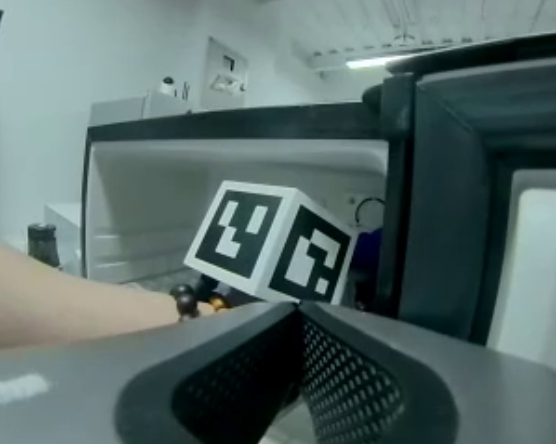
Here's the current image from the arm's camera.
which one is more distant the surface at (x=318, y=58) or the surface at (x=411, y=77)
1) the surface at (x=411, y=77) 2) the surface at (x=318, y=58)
2
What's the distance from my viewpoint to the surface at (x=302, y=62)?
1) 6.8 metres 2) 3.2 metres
2
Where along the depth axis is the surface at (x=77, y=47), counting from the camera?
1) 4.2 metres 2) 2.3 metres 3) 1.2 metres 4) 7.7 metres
3
